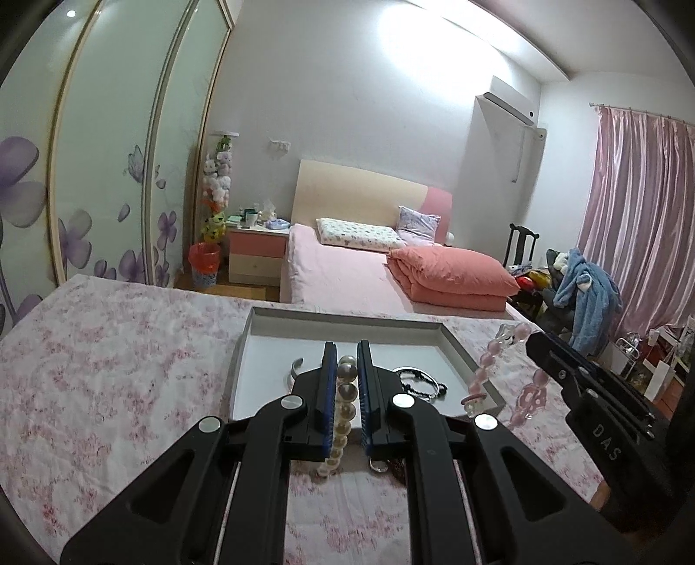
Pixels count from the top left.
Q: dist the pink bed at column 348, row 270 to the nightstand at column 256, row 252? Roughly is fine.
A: 82 centimetres
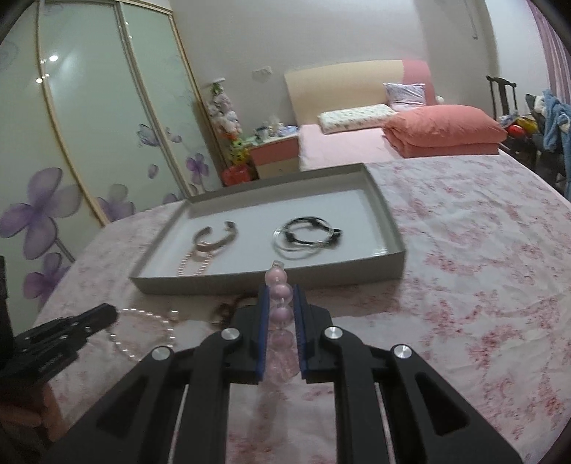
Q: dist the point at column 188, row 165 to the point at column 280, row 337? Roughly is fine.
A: 188 centimetres
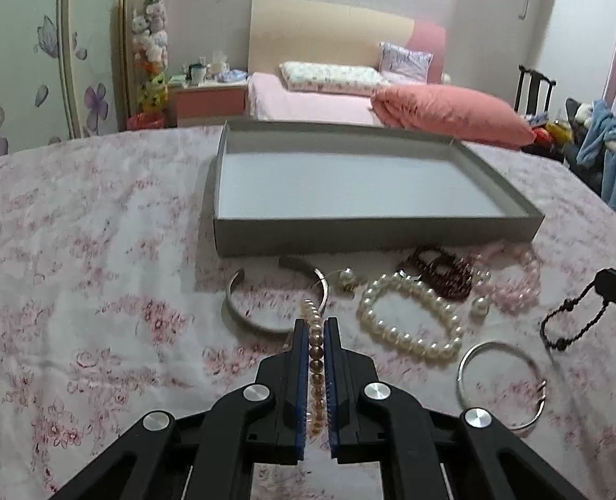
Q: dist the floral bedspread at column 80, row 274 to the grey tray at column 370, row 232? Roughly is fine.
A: 23 centimetres
